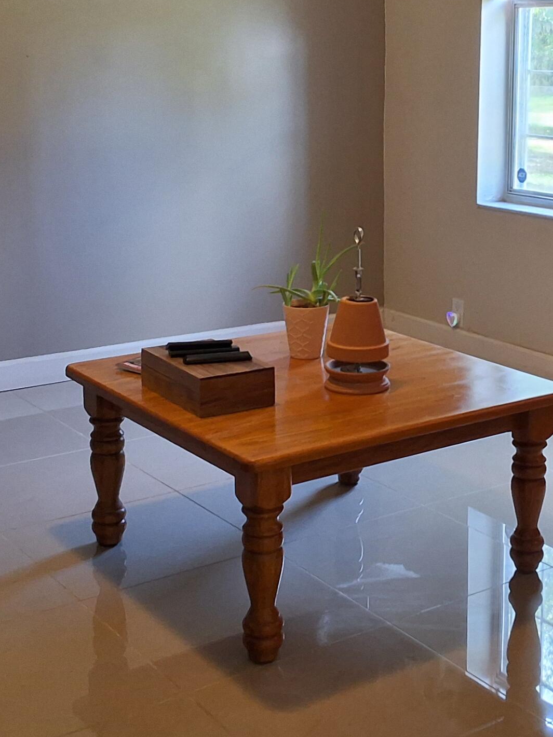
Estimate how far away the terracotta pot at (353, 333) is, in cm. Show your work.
Edges: (363, 296), (362, 362)
Actual size ≈ 15.6 cm
Apparent size = √((363 − 362)² + (362 − 296)²) = 66 px
Focal length ≈ 1260 px
Depth = focal length × actual size / apparent size = 1260 × 15.6 / 66 = 297.8 cm
